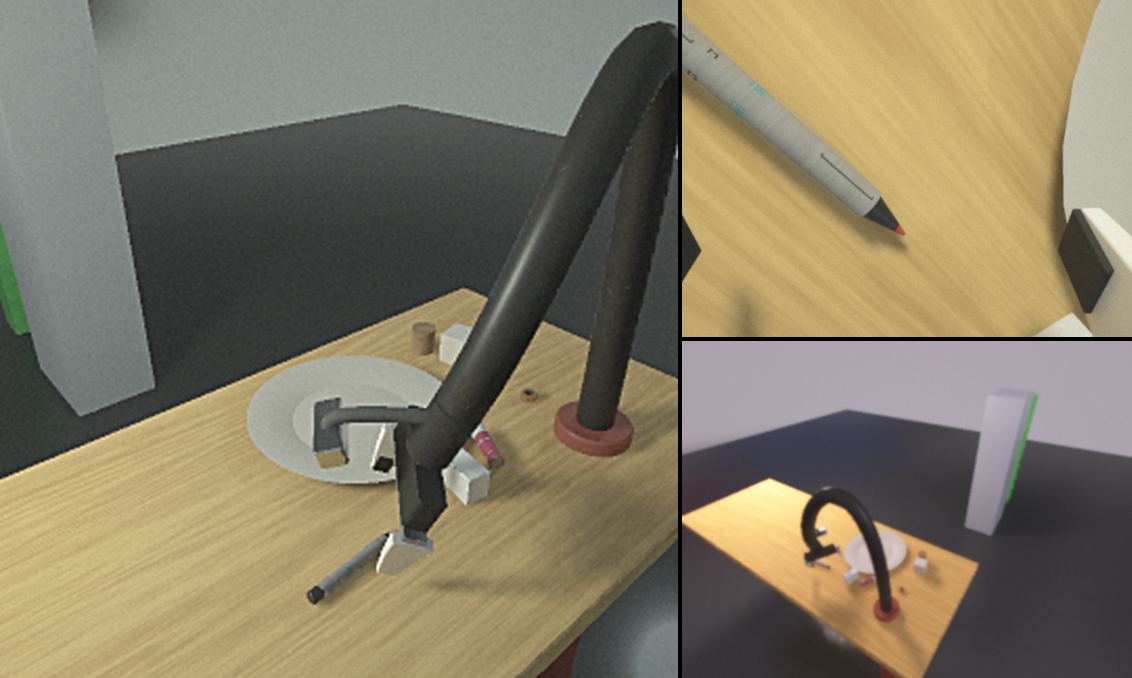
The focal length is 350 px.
I need to know if the marker located at (754, 107) is closer than 3.3 inches to the camera. Format: JSON
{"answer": false}
please estimate depth for the point at (1020, 171)
[inches] Format: JSON
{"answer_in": 5.7}
Which is closer to where the photo was taken from, the point at (708, 110) or the point at (977, 192)? Format: JSON
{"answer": "point at (708, 110)"}
I want to know how far the point at (1044, 4) is from the camera. [inches] Format: JSON
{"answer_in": 5.1}
Say the depth of the point at (862, 232). [inches] Format: JSON
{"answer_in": 5.6}
Looking at this photo, what's the depth of the point at (689, 110) (inches)? Format: JSON
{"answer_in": 4.7}
Tell me the distance from the viewpoint to the point at (1114, 103). [inches] Format: JSON
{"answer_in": 5.1}
